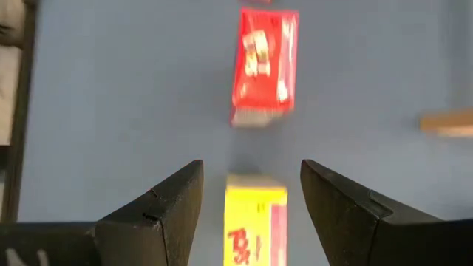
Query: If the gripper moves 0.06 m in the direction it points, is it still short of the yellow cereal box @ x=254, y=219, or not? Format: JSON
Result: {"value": false}
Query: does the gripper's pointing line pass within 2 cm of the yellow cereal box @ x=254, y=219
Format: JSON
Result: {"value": false}
